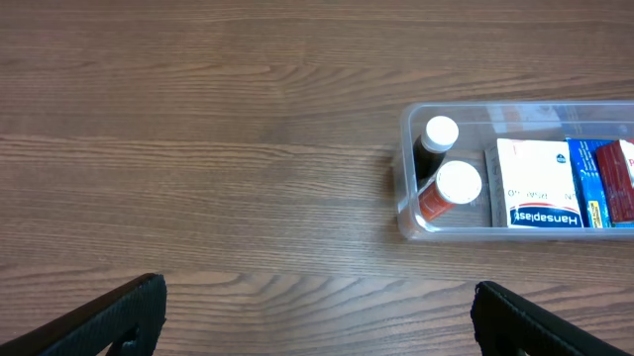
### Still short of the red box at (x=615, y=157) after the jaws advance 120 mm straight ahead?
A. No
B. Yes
B. Yes

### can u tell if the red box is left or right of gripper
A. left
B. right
B. right

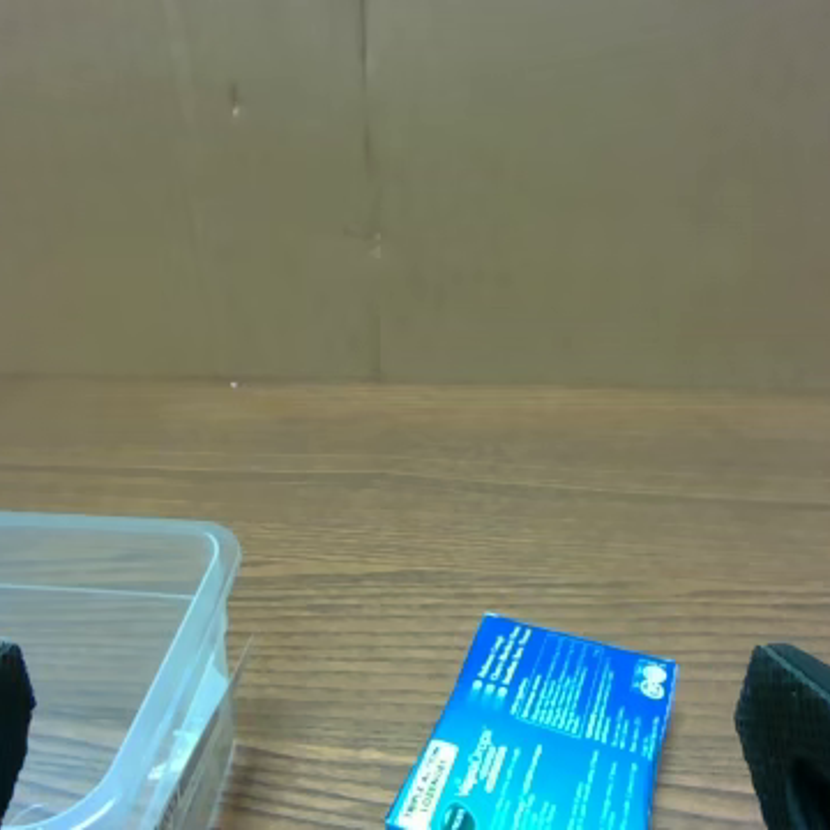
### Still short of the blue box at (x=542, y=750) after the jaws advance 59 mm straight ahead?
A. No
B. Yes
B. Yes

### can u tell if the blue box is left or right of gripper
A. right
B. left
A. right

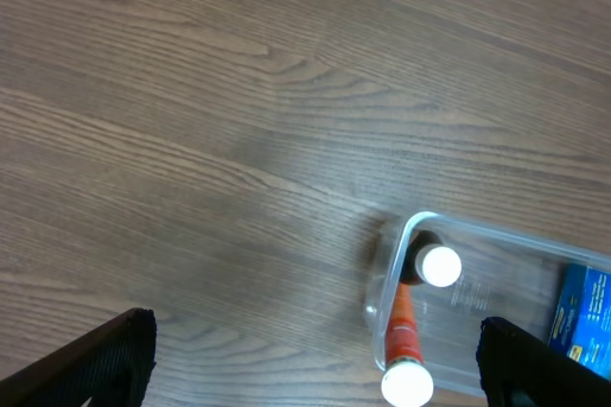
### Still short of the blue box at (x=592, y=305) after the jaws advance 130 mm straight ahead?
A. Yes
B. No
A. Yes

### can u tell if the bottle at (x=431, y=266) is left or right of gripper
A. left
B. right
B. right

